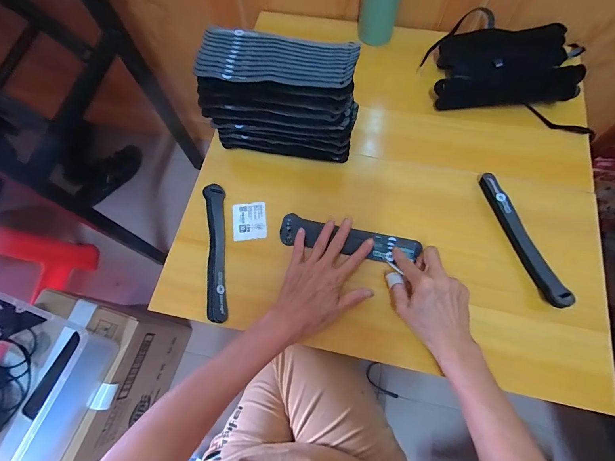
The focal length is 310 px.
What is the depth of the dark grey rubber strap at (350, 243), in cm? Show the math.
Opposite edges: (280, 227), (417, 258)
Actual span ~ 20.1 cm
Apparent span = sqrt((417 - 280)**2 + (258 - 227)**2) = 140 px
Distance from the camera = focal length * actual span / apparent span = 310 * 20.1 / 140 = 44.5 cm
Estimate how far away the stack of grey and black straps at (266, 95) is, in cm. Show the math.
Opposite edges: (198, 105), (358, 105)
Actual span ~ 23.0 cm
Apparent span = 358 - 198 = 160 px
Distance from the camera = focal length * actual span / apparent span = 310 * 23.0 / 160 = 44.6 cm
